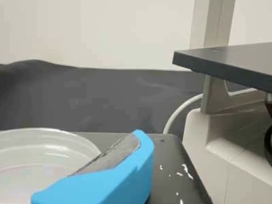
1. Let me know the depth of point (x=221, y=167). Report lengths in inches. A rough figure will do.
12 inches.
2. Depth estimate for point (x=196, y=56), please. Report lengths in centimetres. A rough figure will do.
Roughly 26 centimetres from the viewpoint.
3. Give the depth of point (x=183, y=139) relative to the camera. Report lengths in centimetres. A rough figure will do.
About 35 centimetres from the camera.
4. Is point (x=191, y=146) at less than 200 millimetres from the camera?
Nope.
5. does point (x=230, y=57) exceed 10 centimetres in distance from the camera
Yep.
